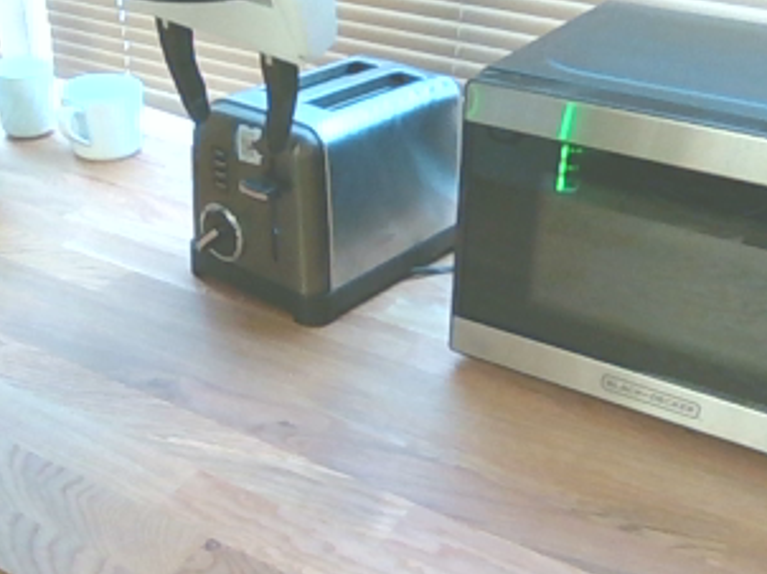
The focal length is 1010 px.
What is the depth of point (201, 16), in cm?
75.2
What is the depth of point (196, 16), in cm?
75.6
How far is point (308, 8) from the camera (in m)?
0.687
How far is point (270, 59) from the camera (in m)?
0.744
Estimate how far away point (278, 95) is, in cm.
76.2
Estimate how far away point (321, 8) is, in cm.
69.6
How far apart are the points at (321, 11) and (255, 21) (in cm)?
5.3
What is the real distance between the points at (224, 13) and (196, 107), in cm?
12.1
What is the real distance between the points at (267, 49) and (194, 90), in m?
0.113
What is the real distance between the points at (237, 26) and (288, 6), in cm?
6.5
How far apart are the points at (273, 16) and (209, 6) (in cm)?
6.3
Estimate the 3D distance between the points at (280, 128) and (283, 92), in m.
0.033
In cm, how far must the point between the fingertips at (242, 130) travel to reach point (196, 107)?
4.4
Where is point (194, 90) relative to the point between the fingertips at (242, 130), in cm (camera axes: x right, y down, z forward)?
-3.9, -3.2, -0.5
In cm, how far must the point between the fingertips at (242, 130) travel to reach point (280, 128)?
5.6
